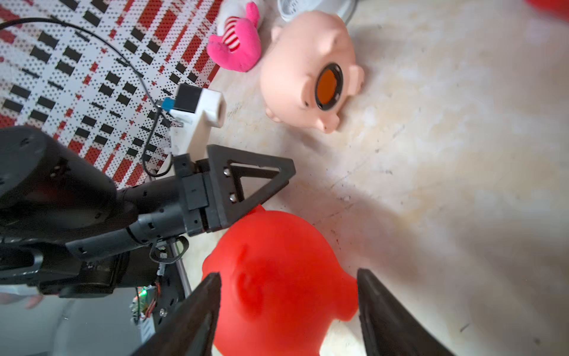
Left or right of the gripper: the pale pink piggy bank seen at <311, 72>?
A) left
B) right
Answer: B
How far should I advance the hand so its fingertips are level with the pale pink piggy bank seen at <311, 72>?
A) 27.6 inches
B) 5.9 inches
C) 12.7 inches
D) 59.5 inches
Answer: B
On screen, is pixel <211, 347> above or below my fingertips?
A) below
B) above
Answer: A
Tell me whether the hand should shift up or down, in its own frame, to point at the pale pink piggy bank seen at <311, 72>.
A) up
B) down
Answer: A
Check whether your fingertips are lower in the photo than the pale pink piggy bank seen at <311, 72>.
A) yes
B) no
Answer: A
